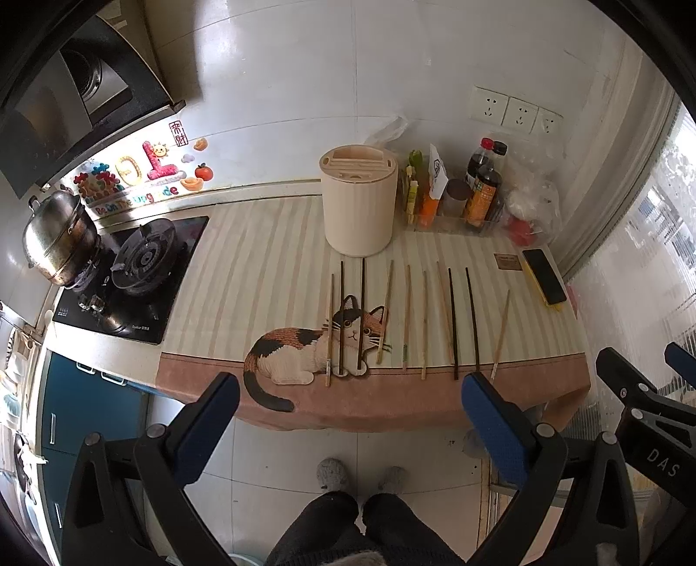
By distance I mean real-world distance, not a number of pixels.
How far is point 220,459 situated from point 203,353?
0.877 meters

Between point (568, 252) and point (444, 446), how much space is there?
0.939m

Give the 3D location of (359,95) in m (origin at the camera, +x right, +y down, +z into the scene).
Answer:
(0.018, -0.430, 0.455)

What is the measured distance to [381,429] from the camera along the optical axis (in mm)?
458

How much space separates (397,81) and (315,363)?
1.945ft

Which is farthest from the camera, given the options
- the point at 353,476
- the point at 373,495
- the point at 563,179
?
the point at 353,476

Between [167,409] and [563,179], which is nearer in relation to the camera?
[563,179]

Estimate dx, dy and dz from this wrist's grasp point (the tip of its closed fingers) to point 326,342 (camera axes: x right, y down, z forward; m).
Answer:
(-0.045, 0.053, 0.352)

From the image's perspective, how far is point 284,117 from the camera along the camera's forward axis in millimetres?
500

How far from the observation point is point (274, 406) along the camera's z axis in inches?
16.58

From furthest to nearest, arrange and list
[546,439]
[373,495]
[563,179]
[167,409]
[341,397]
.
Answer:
1. [167,409]
2. [373,495]
3. [563,179]
4. [341,397]
5. [546,439]

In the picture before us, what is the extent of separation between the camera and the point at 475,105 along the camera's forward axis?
439 millimetres

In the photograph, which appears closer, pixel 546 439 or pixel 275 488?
pixel 546 439

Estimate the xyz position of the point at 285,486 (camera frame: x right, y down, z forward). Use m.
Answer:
(-0.286, 0.834, 0.917)

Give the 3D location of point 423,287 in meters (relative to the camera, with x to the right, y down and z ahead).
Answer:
(0.150, -0.016, 0.539)

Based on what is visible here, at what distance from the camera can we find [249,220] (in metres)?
0.655

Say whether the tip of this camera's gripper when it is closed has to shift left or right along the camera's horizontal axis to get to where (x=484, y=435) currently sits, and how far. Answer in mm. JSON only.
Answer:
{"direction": "right", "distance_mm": 54}

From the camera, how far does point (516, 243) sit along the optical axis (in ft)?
1.979

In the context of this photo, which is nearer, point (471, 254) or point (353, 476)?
point (471, 254)

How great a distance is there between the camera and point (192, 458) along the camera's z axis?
0.069m

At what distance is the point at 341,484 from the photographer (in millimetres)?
877

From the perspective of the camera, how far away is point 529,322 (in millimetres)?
490

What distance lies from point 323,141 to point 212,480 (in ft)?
4.655

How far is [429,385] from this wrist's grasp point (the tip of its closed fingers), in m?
0.359

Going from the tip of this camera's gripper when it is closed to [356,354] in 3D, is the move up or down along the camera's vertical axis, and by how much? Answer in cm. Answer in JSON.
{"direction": "down", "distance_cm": 7.2}

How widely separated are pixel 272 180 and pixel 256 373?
50.6cm

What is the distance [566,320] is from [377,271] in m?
0.484
